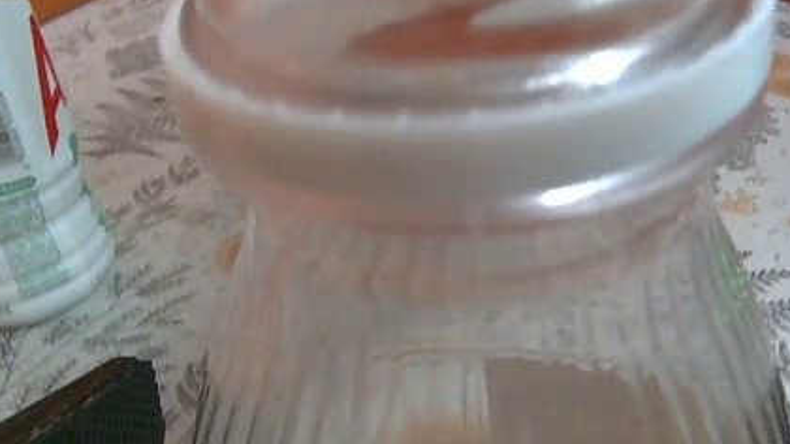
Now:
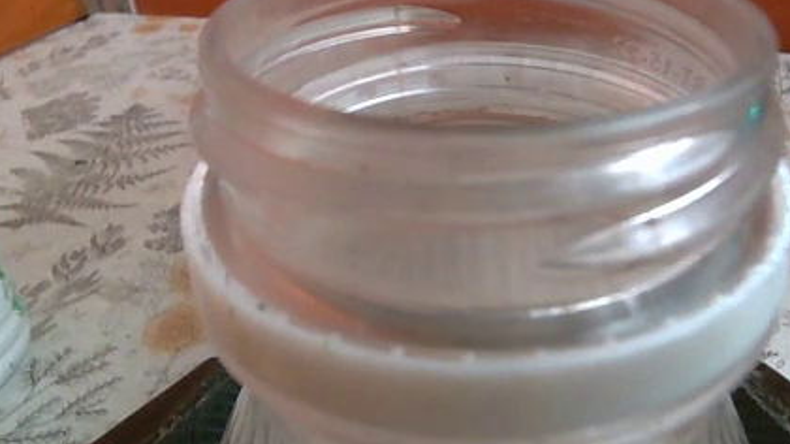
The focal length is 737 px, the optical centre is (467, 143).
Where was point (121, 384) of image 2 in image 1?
[196, 299]
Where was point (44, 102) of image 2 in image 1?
[125, 44]
